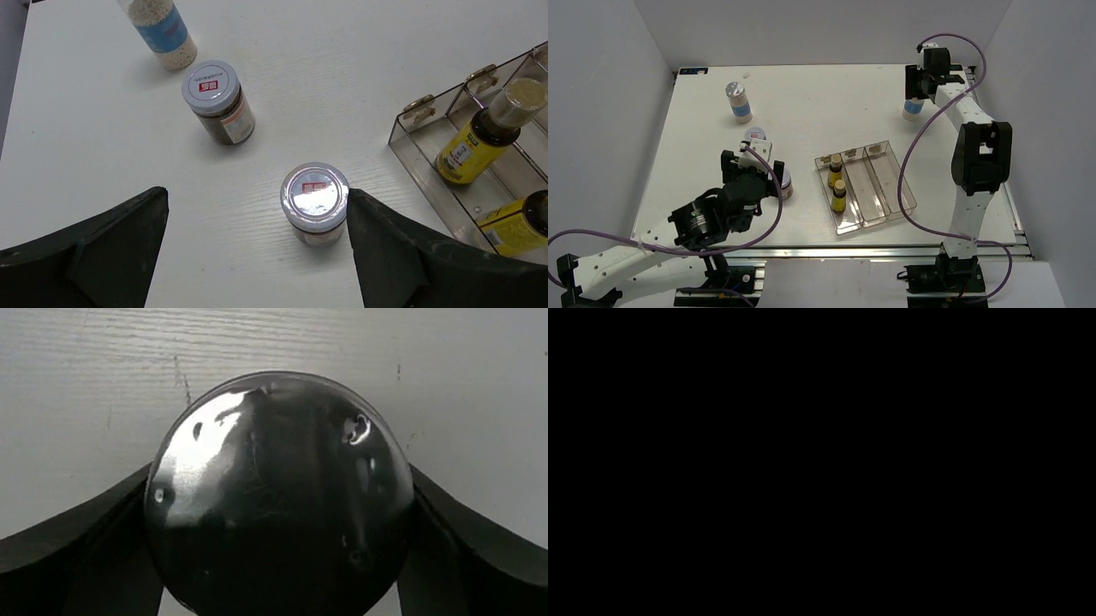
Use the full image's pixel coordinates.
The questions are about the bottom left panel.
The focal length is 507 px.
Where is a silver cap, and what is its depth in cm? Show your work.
Location: (267, 464)
Edge pixels: (145, 506), (410, 506)
Apparent span = 410 - 145 = 265 px
Real span ≈ 5.7 cm
Depth = focal length * real span / apparent span = 507 * 5.7 / 265 = 10.9 cm
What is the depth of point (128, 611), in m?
0.105
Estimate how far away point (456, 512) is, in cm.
10.3
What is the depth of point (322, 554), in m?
0.105
